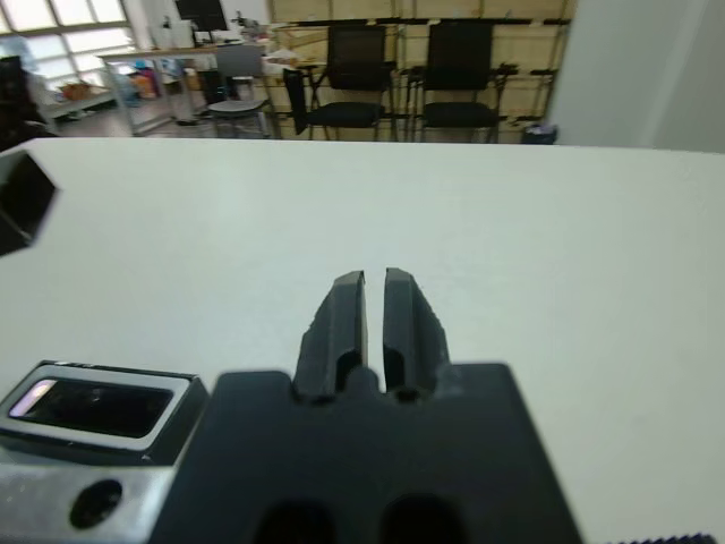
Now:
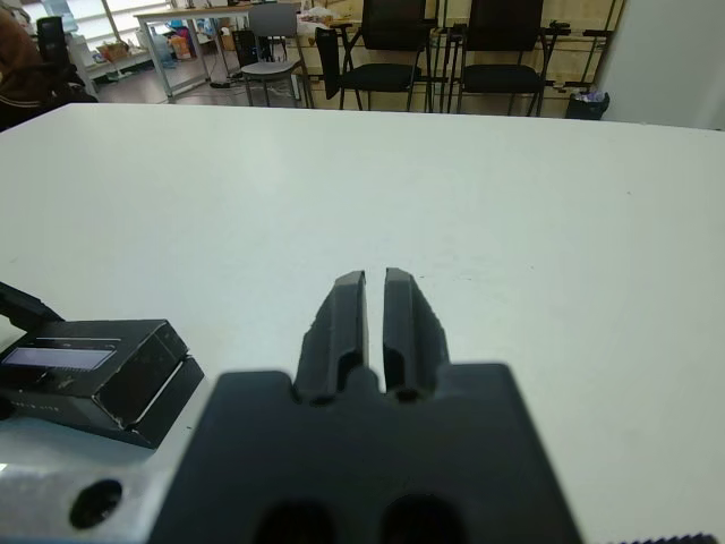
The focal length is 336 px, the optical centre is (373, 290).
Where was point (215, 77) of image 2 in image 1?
[181, 115]
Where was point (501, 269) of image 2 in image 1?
[490, 281]
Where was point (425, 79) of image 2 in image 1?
[389, 116]
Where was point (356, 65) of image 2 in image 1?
[322, 103]
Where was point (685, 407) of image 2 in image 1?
[684, 399]
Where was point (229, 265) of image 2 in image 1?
[215, 291]
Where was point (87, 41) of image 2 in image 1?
[48, 81]
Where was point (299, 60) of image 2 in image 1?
[267, 99]
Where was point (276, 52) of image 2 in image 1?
[243, 92]
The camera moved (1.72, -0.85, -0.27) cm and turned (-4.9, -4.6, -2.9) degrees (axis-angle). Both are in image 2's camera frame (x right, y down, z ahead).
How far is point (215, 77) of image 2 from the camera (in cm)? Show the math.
Same point in image 1: (181, 115)
Lens distortion: small
Without the rotation = (181, 115) rotated by (4.9, 4.6, 2.9) degrees = (217, 76)
Shift in x = 217 - 215 = 2 px, too small to triangulate
Depth ~ 373.1 cm
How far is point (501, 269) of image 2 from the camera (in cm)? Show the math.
Same point in image 1: (490, 281)
Lens distortion: small
Without the rotation = (490, 281) rotated by (4.9, 4.6, 2.9) degrees = (523, 258)
Shift in x = 523 - 501 = 22 px
Pixels from centre = 523 - 373 = 150 px
Depth = (focal length * move right - pixels from centre * move ahead) / shift = (336 * 1.72 - 150 * (-0.27)) / 22 = (577.92 - (-40.5)) / 22 = 618.42 / 22 = 28.1 cm
